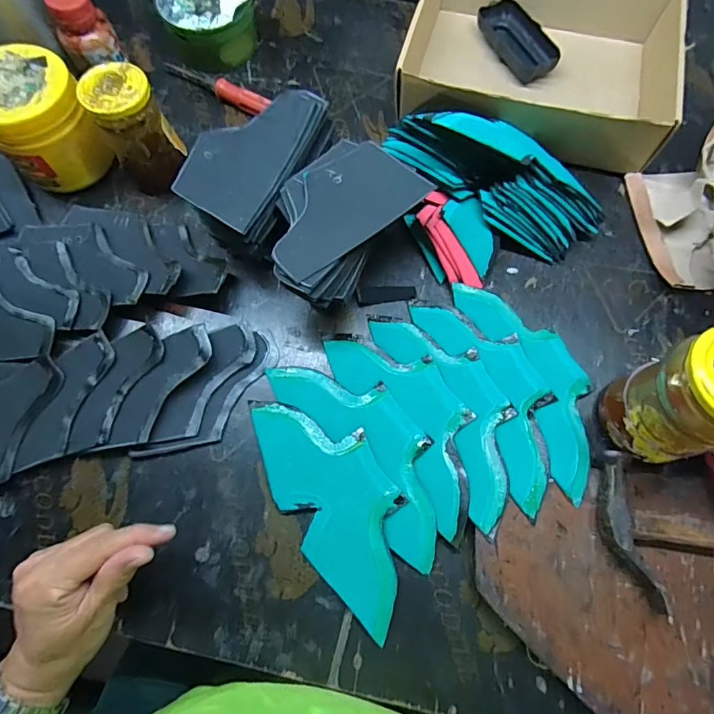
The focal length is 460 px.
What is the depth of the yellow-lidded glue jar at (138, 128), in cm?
43.8
